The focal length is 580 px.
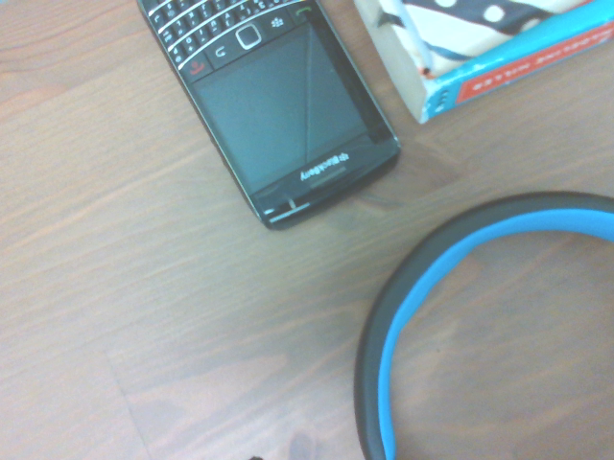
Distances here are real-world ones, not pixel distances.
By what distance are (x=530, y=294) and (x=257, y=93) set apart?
12.3 centimetres

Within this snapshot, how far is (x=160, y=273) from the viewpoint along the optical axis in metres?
0.213

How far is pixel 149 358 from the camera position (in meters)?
0.210

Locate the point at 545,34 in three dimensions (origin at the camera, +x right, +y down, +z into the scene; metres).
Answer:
(0.077, -0.064, 0.190)

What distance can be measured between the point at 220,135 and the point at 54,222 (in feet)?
0.228

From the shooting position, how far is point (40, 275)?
213 mm

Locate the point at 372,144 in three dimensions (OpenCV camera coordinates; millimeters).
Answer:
(23, -31, 206)

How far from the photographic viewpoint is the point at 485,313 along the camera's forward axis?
0.702ft

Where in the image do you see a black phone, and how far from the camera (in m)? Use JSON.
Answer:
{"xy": [279, 106], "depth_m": 0.207}

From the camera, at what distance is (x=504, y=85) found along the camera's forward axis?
0.726ft

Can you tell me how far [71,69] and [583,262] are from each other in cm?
20.4

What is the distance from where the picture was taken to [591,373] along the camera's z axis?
0.213 m

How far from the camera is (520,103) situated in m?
0.221

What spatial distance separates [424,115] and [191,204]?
9.1 centimetres

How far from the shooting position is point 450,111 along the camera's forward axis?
0.221 meters
